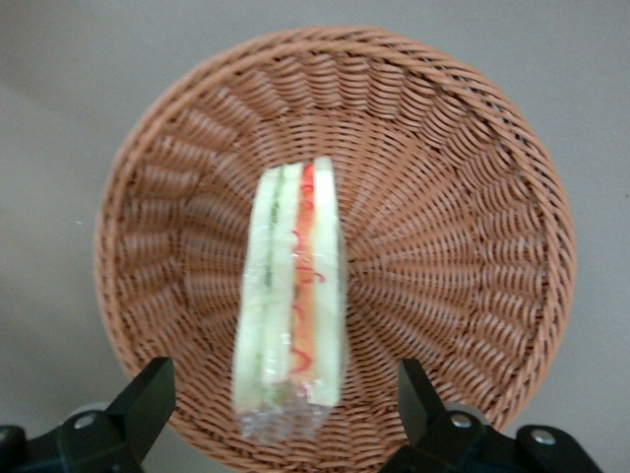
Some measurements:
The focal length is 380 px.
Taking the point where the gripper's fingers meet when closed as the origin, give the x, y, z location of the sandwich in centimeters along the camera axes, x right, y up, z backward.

[0.0, 2.6, -2.5]

